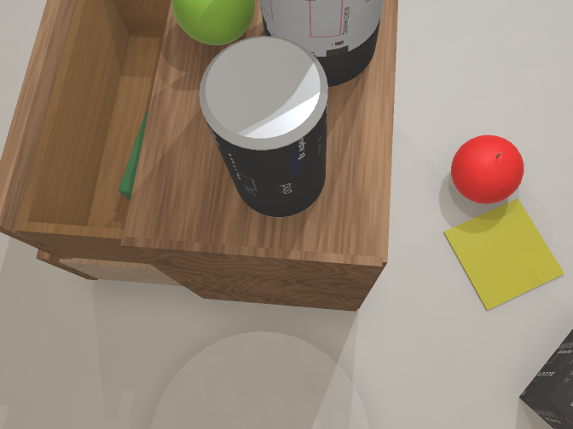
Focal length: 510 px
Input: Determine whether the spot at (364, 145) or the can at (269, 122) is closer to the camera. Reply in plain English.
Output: The nearer one is the can at (269, 122).
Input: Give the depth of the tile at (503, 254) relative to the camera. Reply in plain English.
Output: Somewhere near 60.5 centimeters.
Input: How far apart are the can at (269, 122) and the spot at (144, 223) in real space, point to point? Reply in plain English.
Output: It's about 15.9 centimeters.
